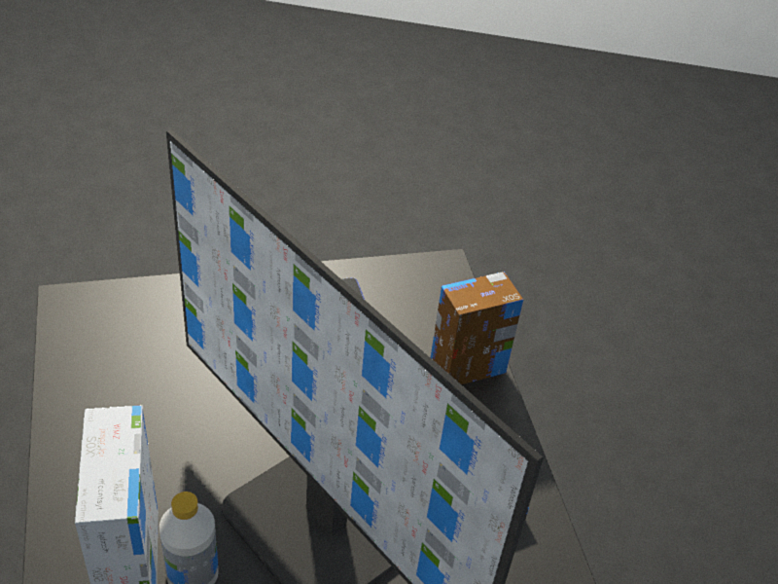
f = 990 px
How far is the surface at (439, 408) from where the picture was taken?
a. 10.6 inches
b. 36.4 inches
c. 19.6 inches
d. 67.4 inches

b

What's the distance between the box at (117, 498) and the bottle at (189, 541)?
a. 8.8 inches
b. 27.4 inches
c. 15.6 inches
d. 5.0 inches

d

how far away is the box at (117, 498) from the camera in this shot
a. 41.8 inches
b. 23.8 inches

a

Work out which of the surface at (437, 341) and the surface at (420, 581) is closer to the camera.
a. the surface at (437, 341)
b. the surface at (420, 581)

b

